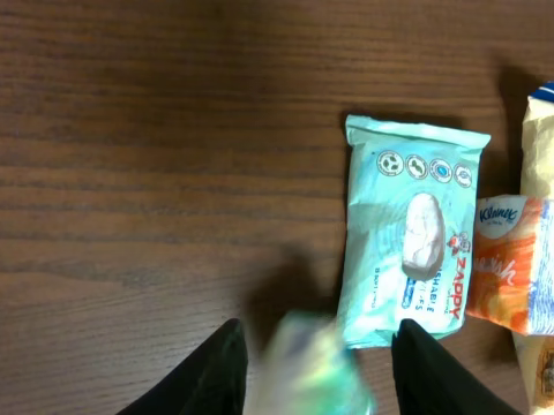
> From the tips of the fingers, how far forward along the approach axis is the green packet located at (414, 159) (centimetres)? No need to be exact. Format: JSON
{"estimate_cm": 12}
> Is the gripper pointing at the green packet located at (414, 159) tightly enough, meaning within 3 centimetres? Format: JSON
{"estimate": false}
